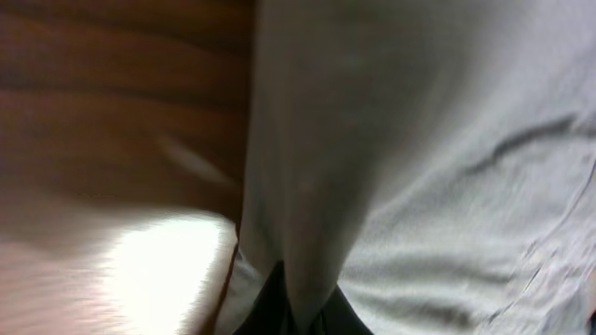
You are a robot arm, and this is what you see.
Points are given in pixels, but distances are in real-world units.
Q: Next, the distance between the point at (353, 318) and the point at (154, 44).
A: Roughly 8 centimetres
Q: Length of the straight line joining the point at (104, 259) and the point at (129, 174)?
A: Roughly 3 centimetres
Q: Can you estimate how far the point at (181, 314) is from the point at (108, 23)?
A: Roughly 9 centimetres
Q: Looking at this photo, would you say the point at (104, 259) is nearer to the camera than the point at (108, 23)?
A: No
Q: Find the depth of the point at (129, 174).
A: Roughly 8 centimetres
